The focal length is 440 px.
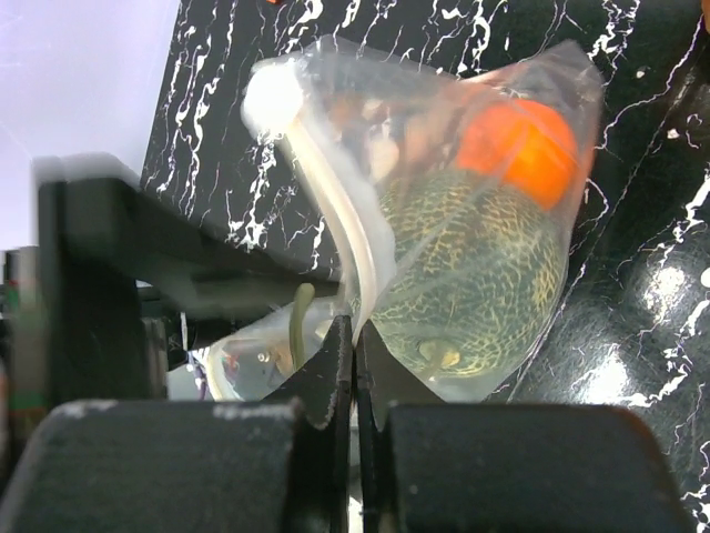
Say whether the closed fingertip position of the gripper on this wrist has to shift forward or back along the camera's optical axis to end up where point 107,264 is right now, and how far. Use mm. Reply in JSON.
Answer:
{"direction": "back", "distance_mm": 34}

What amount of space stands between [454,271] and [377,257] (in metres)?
0.034

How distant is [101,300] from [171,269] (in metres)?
0.020

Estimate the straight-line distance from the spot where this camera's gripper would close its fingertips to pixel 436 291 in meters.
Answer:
0.052

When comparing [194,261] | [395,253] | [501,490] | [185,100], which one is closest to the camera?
[501,490]

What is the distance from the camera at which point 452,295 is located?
187mm

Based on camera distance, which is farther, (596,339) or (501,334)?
(596,339)

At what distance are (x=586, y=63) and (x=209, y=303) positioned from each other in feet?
1.054

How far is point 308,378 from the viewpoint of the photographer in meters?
0.092

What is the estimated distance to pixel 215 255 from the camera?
0.458ft

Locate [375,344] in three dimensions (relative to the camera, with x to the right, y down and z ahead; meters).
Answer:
(0.004, 0.019, 0.114)

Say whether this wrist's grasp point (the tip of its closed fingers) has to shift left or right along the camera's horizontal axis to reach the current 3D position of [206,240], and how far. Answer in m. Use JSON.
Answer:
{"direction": "left", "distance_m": 0.047}

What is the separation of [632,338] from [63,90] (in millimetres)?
691

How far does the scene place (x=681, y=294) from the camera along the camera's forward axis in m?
0.296

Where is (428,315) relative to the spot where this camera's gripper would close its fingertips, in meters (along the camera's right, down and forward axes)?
(0.031, 0.000, 0.037)

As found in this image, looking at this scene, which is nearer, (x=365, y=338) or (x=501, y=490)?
(x=501, y=490)

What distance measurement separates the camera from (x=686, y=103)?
0.953 ft

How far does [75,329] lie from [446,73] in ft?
1.192

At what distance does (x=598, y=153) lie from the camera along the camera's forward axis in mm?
320

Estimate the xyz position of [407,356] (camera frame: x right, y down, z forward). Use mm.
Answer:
(21, 37, 189)

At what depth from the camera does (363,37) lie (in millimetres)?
425

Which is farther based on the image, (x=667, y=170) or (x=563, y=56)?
(x=563, y=56)

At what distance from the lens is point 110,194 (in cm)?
10.5

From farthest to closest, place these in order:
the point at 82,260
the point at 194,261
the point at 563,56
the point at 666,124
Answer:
the point at 563,56
the point at 666,124
the point at 194,261
the point at 82,260

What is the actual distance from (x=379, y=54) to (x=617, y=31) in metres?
0.201

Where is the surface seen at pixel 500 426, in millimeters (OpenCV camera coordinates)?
(11, 12, 33)

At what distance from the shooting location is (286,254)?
49.2 cm
